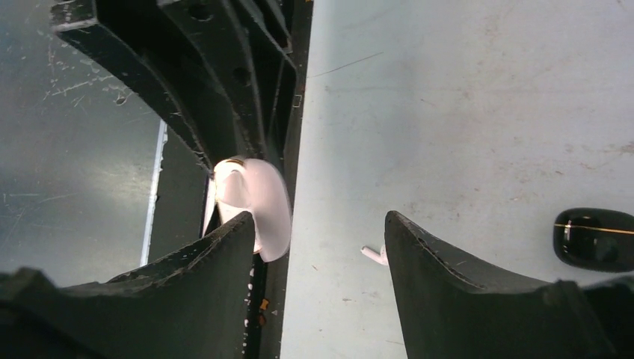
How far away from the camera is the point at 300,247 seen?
0.299 meters

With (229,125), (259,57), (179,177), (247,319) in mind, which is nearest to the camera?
(259,57)

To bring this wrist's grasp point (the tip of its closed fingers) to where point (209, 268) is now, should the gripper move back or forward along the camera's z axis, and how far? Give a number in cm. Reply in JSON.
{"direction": "back", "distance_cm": 5.9}

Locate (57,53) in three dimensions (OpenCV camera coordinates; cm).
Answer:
(-33.3, -16.1, 40.4)

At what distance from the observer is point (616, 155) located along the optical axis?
0.245 metres

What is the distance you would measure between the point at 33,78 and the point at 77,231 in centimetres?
21.8

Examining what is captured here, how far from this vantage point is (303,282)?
0.963ft

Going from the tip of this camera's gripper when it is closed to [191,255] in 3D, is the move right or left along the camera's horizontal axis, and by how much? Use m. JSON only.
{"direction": "left", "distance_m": 0.037}

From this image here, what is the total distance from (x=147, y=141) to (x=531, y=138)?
373mm

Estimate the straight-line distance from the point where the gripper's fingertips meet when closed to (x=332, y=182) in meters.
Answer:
0.151

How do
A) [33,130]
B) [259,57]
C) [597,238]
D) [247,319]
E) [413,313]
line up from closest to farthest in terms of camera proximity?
[413,313] → [259,57] → [597,238] → [247,319] → [33,130]

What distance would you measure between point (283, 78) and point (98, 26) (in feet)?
0.303

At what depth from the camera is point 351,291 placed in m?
0.282

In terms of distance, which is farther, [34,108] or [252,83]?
[34,108]

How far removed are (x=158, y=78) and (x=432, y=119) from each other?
223 mm

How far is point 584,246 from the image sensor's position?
0.741 feet

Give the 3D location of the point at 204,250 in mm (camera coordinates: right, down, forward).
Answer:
(-35, 21, 97)

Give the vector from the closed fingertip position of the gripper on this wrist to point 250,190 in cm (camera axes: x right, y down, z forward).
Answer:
(-3.3, -1.3, 0.7)

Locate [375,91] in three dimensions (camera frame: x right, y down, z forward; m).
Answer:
(0.052, -0.082, 0.299)

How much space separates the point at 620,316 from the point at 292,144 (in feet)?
0.948

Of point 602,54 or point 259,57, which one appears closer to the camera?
point 259,57

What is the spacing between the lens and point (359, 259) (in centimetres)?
28.4

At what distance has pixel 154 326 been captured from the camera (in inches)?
2.41

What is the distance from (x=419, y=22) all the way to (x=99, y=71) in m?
0.367

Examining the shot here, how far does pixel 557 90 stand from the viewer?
26.1 cm

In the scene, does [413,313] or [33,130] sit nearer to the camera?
[413,313]

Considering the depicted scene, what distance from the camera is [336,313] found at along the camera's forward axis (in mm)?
283
